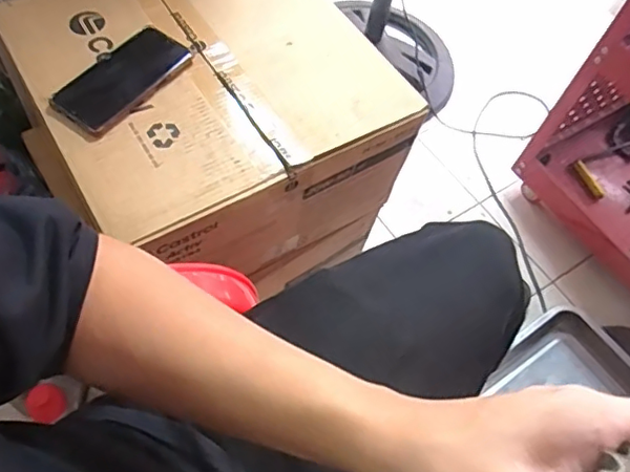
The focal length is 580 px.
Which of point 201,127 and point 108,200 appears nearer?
point 108,200

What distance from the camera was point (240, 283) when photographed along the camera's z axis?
1.682 ft

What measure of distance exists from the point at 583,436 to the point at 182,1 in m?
0.70

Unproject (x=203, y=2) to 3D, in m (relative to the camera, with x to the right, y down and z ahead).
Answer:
(-0.151, -0.314, 0.755)

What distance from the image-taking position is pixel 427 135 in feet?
4.42

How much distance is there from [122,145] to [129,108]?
4.7 cm

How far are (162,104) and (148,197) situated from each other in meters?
0.13

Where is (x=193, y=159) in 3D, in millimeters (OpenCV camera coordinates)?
(-132, -83, 623)

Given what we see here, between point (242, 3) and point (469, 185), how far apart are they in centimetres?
70.5

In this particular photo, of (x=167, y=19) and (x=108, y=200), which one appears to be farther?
(x=167, y=19)

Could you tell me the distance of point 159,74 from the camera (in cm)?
67.4

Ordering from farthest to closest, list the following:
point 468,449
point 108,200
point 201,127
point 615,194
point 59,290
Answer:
point 615,194
point 201,127
point 108,200
point 59,290
point 468,449

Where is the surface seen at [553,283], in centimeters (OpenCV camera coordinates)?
(45.6, 8.9, 117.7)

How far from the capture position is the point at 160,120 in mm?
644

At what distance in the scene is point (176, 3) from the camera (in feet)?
2.45

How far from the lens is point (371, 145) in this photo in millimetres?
689

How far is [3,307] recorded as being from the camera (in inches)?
10.15

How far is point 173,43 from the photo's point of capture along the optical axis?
697mm

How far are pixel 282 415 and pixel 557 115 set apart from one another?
92.6cm

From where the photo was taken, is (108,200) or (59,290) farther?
(108,200)

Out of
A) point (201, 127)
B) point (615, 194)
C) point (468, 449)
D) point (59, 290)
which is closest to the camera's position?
point (468, 449)

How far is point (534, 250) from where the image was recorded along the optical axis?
1.21 metres

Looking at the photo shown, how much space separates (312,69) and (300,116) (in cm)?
8.2
